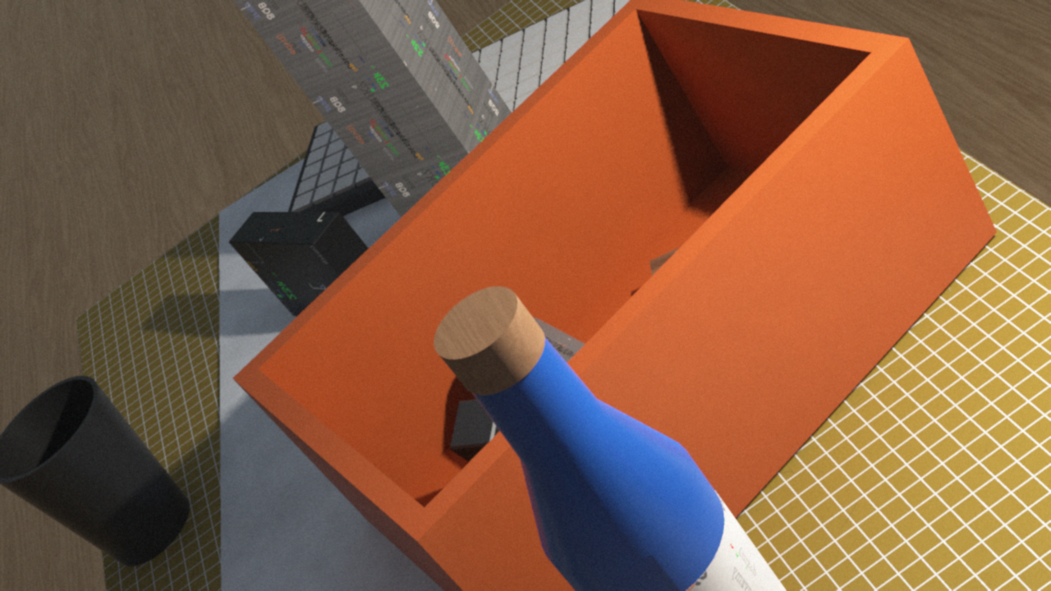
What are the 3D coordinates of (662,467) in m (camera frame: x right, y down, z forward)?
(0.045, 0.056, 0.471)

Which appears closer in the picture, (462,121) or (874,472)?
(874,472)

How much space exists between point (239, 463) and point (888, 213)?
441 millimetres

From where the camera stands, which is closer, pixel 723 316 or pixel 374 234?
pixel 723 316

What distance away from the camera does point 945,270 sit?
0.675 m

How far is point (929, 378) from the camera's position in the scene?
648 mm

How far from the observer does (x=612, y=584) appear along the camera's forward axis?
47.3 cm

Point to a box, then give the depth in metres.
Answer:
(297, 252), 0.897 metres

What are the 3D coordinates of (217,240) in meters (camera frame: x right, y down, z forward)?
(-0.244, -0.043, 1.136)

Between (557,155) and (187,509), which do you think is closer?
(557,155)

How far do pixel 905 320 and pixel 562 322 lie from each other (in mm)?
205

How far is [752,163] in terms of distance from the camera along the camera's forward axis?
0.807 m

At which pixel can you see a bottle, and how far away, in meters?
[595, 465], 0.458 meters

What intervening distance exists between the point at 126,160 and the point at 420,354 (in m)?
2.611

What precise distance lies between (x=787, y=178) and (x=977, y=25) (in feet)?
4.705

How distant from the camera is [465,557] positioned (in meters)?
0.571

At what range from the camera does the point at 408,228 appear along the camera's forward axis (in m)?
0.734

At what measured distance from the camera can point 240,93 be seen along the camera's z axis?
123.29 inches

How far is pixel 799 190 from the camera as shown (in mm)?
612
